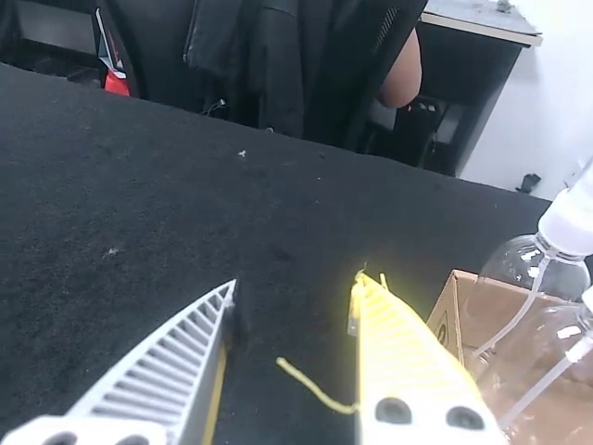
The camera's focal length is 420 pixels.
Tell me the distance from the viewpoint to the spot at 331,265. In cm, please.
Approximately 34.1 cm
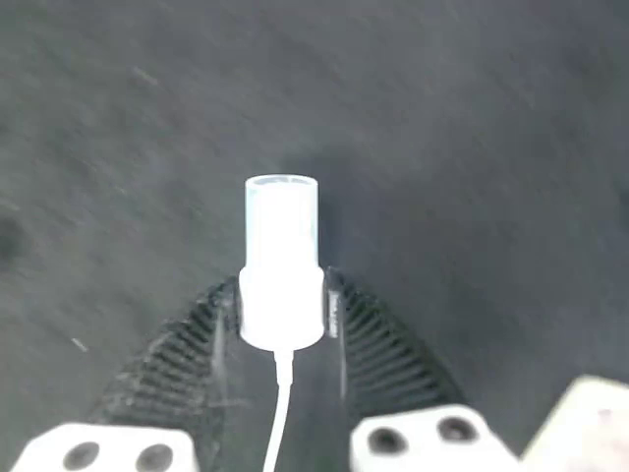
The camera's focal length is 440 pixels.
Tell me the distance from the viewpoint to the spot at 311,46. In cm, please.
Approximately 12.9 cm
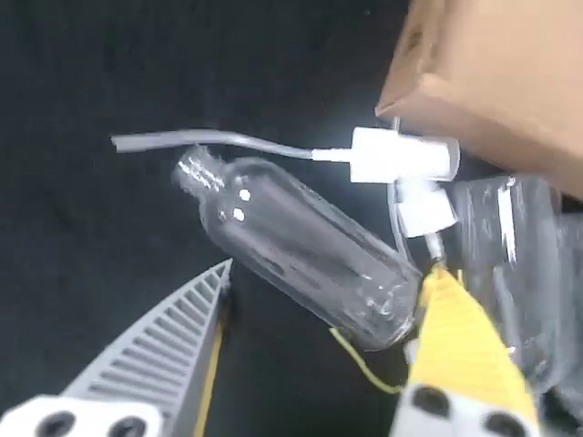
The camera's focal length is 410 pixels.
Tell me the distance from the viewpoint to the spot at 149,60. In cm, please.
Approximately 22.8 cm
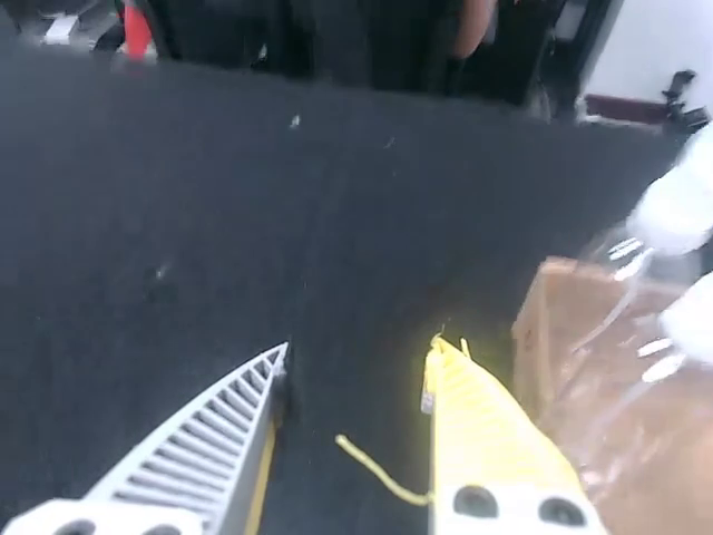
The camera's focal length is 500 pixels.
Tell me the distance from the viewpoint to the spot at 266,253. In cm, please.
Approximately 34.5 cm
